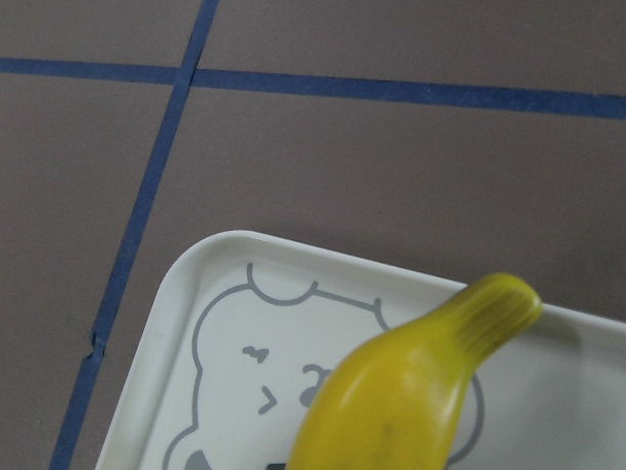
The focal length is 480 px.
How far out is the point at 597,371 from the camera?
0.154 m

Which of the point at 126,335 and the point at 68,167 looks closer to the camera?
the point at 126,335

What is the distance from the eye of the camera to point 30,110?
0.880 feet

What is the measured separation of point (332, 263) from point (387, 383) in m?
0.057

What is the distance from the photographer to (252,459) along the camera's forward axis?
0.586ft

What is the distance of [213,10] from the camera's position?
24.8 centimetres

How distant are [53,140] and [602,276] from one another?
0.264m

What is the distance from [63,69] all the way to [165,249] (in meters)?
0.135

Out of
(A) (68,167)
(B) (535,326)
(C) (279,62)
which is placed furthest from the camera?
(A) (68,167)

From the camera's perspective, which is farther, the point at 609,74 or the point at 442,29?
the point at 442,29

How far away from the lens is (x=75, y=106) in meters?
0.258

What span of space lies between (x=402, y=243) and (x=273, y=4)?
0.456 ft

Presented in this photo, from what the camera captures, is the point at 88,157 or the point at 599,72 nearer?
the point at 599,72

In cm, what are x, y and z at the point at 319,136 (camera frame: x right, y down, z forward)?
(0.3, -4.3, 21.0)

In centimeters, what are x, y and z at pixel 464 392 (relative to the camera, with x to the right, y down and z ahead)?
(4.6, 4.8, 14.6)

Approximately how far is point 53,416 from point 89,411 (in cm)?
1.9

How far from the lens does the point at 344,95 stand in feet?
0.695

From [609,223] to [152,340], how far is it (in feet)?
0.583

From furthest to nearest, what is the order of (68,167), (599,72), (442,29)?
(68,167)
(442,29)
(599,72)

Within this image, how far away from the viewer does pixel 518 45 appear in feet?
0.638

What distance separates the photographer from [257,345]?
7.48 inches

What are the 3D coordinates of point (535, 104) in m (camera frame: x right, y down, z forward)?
(0.087, -0.051, 0.186)

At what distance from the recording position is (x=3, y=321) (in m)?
0.234
